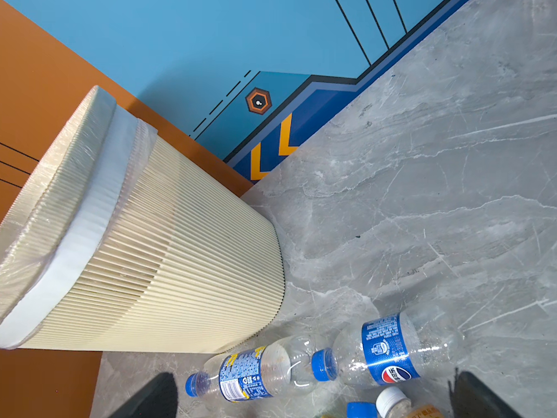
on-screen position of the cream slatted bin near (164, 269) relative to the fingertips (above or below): above
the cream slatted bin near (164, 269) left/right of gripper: left
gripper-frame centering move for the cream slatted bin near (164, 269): 0.148 metres left; 0.079 metres down
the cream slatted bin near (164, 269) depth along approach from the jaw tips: 0.178 metres
